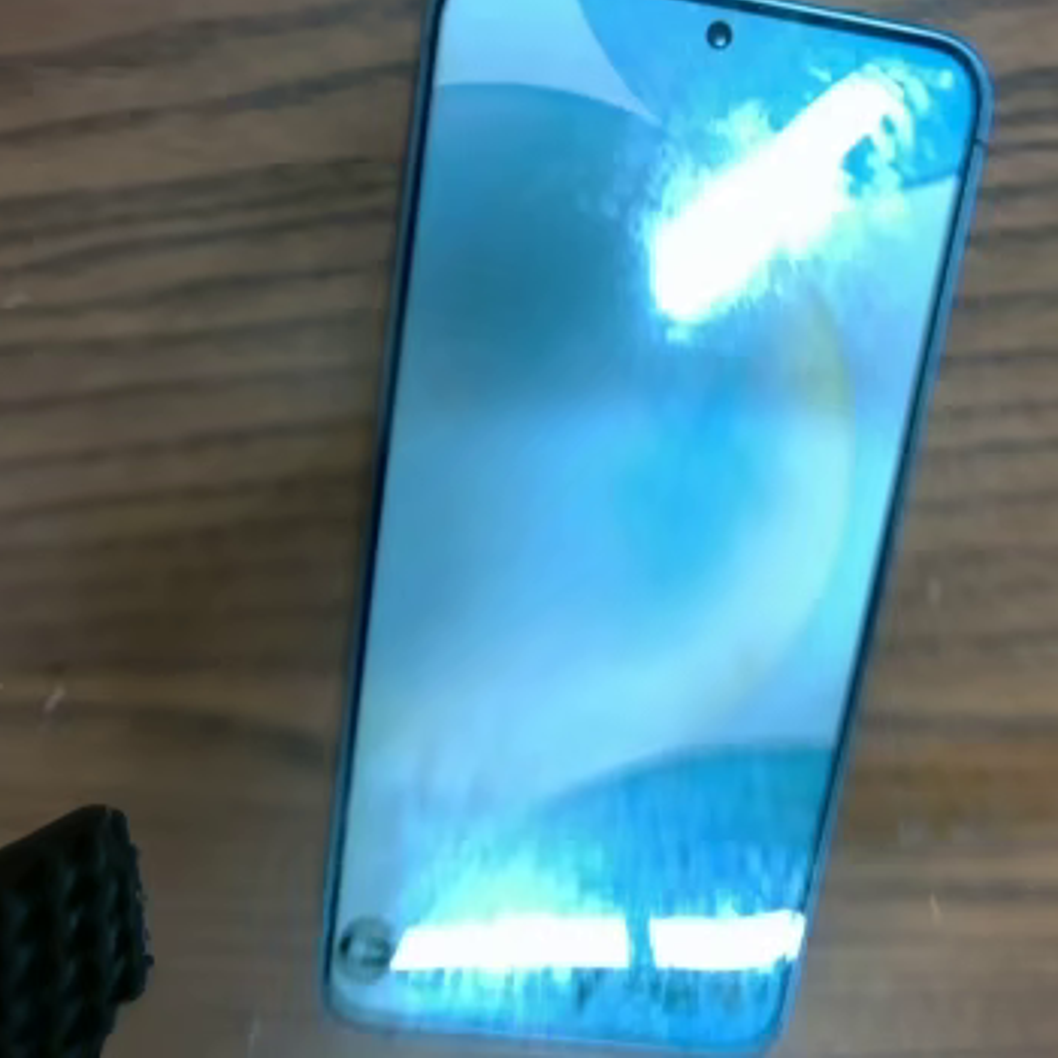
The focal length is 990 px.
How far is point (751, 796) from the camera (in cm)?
15.0
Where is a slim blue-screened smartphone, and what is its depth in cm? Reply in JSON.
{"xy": [690, 176], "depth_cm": 13.0}
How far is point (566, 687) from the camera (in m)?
0.145
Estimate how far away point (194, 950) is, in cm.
15.9
